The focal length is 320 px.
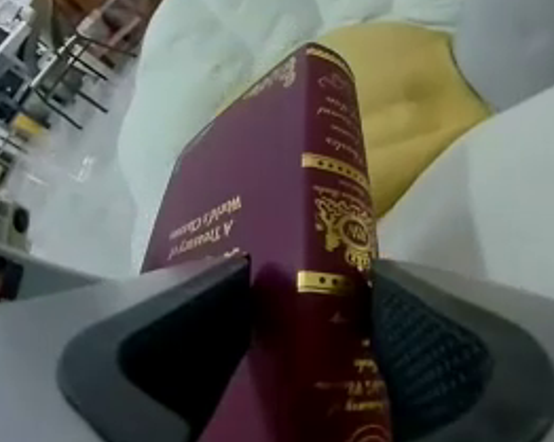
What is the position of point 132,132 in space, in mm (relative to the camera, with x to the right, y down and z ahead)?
(-285, -157, 584)

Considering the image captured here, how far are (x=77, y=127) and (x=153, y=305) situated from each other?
2424 millimetres

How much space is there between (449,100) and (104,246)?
121.6 cm

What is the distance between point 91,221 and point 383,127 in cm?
134.0

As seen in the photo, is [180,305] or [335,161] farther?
[335,161]

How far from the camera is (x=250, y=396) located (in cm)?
11.0

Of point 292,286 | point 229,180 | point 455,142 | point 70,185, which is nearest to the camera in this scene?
point 292,286

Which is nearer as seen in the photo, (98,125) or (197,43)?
(197,43)

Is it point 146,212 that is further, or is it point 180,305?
point 146,212

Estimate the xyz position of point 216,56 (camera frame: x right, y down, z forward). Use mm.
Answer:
(-114, -284, 510)

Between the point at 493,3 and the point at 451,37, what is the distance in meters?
0.085

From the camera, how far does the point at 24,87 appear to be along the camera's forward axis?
2.560m

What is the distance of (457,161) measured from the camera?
0.739 feet

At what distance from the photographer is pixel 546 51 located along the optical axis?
16.4 centimetres

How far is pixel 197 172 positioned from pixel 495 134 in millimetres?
207

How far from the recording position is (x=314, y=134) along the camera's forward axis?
0.114m

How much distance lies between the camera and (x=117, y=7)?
5.483 ft

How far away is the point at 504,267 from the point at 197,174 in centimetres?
17.5

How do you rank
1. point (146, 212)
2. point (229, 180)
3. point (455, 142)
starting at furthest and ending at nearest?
point (146, 212) → point (455, 142) → point (229, 180)

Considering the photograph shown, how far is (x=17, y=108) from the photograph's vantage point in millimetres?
2732

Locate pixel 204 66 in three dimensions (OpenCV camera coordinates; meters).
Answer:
(-0.136, -0.264, 0.515)

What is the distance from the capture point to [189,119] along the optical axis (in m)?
0.528

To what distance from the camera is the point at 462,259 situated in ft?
0.632
